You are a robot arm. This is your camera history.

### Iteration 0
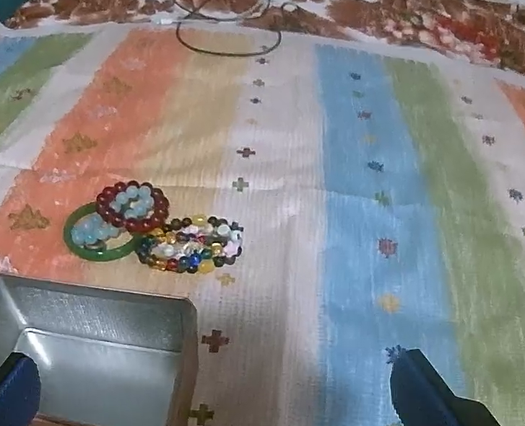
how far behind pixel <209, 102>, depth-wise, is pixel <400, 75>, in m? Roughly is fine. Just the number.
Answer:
0.12
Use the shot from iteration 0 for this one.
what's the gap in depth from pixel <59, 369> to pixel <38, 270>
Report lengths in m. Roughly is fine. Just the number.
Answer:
0.06
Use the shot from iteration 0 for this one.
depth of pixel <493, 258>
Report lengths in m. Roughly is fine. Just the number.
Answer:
0.39

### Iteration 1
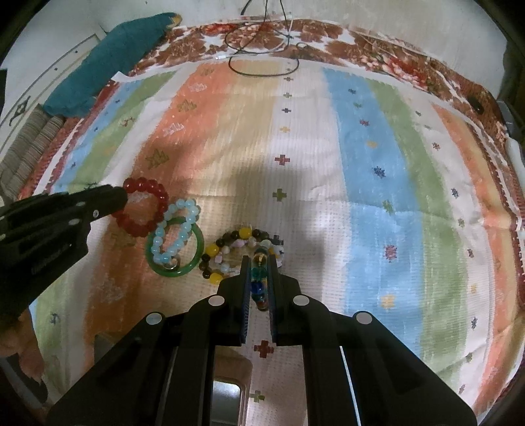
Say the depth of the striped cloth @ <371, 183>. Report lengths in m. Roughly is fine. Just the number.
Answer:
0.24
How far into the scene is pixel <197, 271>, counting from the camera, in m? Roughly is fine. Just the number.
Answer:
0.20
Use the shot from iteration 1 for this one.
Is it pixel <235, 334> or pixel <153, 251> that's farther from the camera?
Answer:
pixel <153, 251>
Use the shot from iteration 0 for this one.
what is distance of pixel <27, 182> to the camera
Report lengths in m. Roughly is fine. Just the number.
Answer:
0.41

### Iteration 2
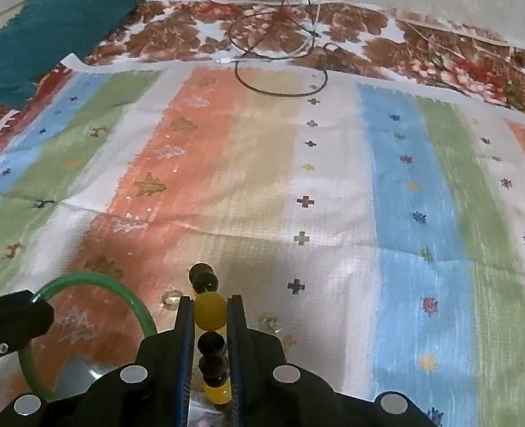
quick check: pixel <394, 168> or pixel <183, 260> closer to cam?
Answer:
pixel <183, 260>
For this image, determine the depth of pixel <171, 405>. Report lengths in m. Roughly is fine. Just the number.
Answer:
0.07
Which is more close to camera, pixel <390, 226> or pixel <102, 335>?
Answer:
pixel <102, 335>
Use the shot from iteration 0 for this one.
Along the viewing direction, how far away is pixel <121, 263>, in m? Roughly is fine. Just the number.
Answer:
0.36
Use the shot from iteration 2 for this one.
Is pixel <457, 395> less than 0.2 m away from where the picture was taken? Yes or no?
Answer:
no
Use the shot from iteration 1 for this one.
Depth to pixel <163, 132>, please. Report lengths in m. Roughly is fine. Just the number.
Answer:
0.30
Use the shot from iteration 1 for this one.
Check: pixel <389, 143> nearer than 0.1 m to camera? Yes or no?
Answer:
no
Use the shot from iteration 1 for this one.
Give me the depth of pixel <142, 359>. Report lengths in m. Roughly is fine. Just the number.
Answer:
0.04
